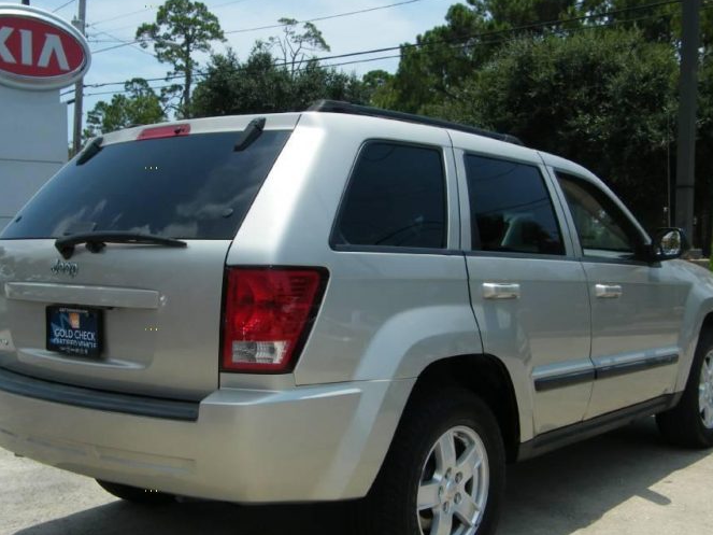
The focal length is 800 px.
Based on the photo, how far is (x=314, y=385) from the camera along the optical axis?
9.09ft

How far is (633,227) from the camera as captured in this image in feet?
15.9

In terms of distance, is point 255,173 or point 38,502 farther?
point 38,502

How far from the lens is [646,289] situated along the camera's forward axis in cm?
471

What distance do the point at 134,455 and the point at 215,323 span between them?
0.58m

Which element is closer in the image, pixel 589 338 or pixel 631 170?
pixel 589 338

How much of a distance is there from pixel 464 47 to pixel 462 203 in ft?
118

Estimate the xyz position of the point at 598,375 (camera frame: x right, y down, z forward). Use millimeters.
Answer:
(1271, 565, 4204)

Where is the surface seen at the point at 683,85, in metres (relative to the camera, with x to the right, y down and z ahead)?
(3.62, -2.01, 8.88)

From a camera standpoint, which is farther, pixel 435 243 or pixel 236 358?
pixel 435 243

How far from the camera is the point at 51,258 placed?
3.28 m

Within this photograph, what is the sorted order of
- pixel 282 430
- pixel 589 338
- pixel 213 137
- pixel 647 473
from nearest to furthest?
pixel 282 430
pixel 213 137
pixel 589 338
pixel 647 473

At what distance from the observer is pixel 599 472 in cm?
496

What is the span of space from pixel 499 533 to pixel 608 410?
0.98 metres

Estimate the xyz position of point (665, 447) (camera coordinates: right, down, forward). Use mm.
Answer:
(2140, 1245, 5542)

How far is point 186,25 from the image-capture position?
50.2m

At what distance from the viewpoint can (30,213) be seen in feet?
12.2

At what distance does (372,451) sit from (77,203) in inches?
66.7

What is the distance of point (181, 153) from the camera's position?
3.33m

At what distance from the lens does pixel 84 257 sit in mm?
3142

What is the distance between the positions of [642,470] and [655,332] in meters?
0.91

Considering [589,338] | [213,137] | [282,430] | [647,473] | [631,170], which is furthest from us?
[631,170]

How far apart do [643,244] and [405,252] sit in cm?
223
